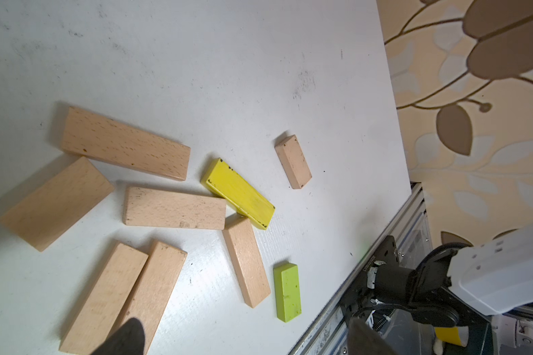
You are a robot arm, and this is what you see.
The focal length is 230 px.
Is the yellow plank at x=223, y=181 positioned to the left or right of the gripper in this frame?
Left
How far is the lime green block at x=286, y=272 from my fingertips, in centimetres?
18.6 centimetres
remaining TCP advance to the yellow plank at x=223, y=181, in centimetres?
14.5 centimetres
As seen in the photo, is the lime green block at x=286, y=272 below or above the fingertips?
Above
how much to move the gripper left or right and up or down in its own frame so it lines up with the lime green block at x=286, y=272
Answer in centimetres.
4.9 centimetres to the right, 10.6 centimetres down
